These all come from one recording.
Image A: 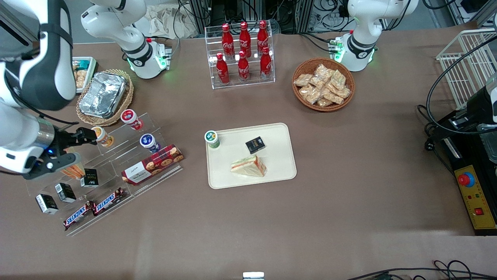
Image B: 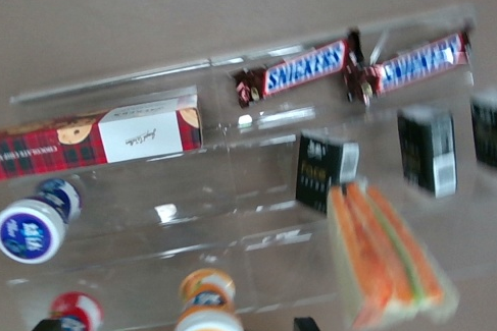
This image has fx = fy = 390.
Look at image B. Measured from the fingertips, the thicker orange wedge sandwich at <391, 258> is 23 cm away.
